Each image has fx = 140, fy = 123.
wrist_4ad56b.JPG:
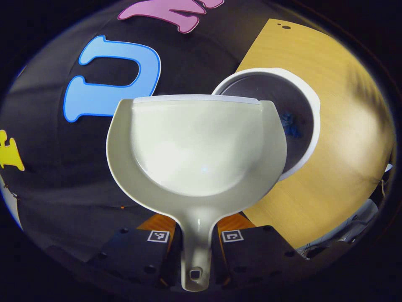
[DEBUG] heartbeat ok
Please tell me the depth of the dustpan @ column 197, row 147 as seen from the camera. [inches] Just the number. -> 5.7
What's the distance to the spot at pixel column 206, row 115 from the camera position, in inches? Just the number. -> 5.7
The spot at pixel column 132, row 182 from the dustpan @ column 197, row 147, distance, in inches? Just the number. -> 3.2
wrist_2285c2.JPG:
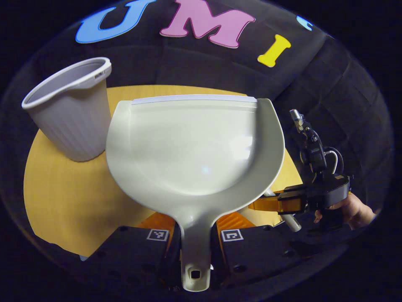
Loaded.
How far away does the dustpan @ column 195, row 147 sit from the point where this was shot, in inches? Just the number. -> 5.8
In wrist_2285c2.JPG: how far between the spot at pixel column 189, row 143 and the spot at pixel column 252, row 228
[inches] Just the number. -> 4.4
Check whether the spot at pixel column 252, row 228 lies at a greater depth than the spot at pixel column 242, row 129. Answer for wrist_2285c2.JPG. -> nope
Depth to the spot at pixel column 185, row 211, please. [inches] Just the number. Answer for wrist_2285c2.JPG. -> 4.1
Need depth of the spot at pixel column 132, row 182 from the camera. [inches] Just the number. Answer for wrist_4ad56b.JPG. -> 4.6
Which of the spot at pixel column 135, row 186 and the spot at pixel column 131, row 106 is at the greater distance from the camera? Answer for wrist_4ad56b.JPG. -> spot at pixel column 131, row 106
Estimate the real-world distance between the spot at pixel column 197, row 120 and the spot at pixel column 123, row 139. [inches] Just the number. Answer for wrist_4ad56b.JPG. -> 3.5
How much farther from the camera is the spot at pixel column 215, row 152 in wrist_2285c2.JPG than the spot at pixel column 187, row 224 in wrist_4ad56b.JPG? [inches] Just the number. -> 2.1
